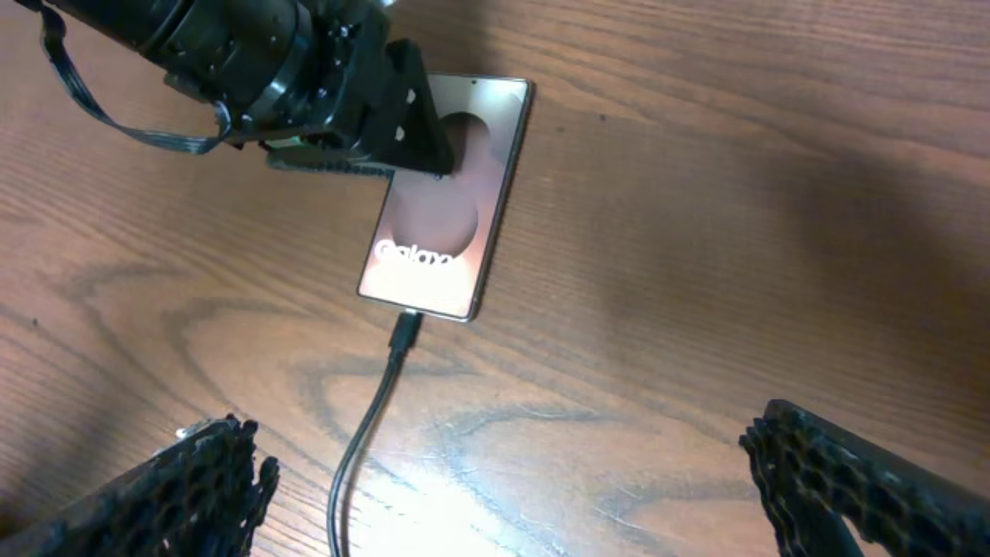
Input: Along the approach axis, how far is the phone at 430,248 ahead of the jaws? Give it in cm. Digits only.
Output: 22
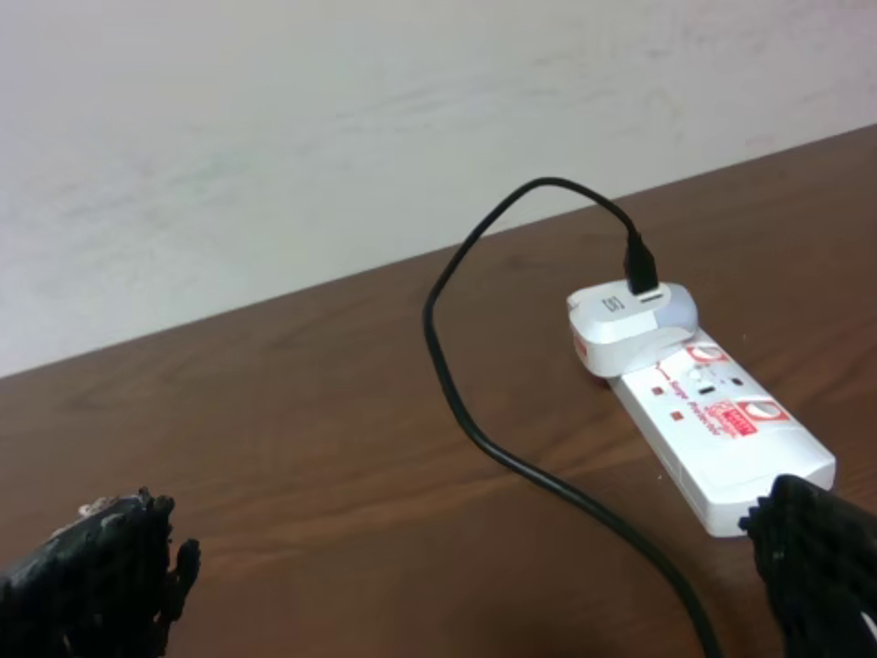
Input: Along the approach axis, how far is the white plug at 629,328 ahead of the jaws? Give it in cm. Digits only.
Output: 23
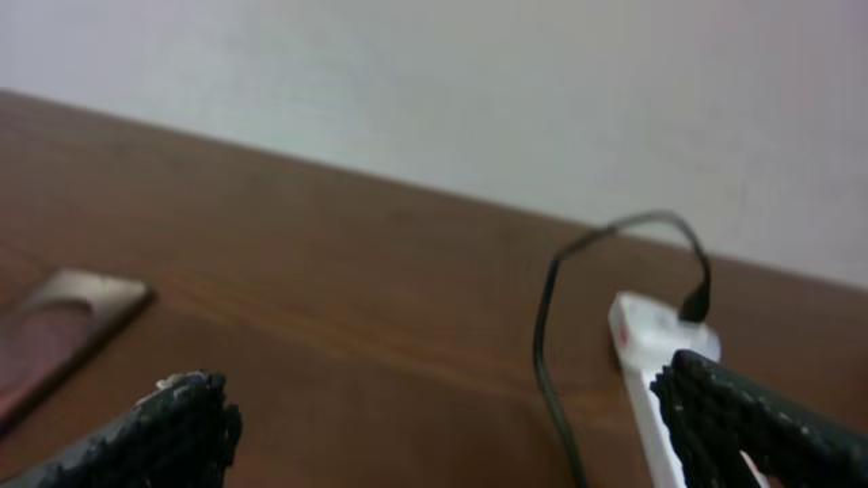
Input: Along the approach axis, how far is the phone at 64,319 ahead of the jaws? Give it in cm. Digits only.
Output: 19
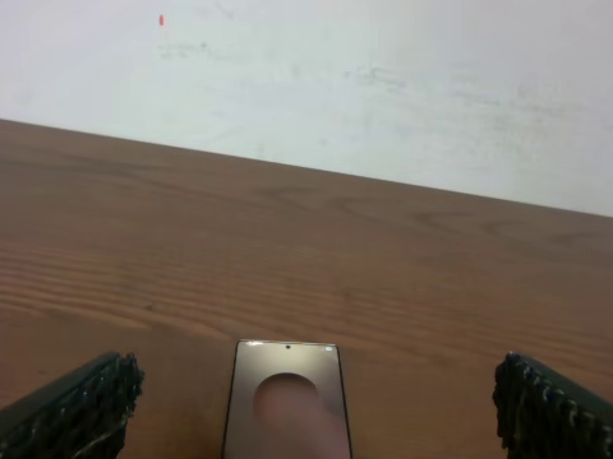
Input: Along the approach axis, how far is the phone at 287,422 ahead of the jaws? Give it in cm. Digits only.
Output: 11
